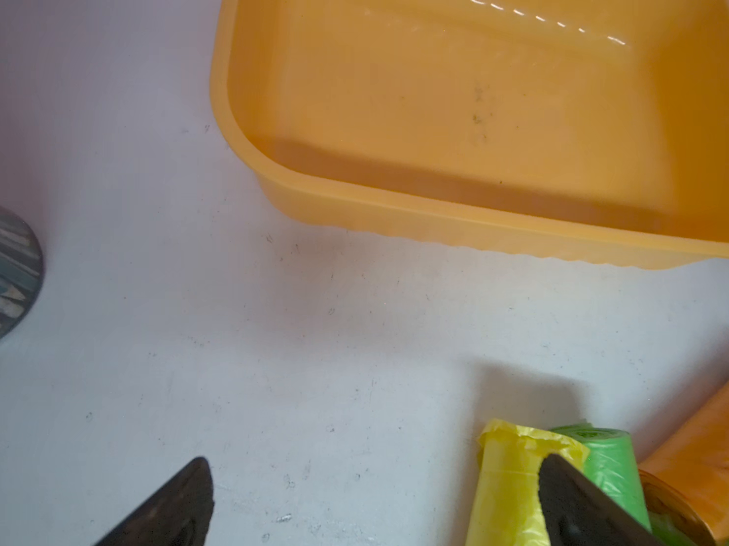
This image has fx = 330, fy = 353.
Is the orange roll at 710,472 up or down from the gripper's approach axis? down
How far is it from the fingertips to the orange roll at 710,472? around 9 inches
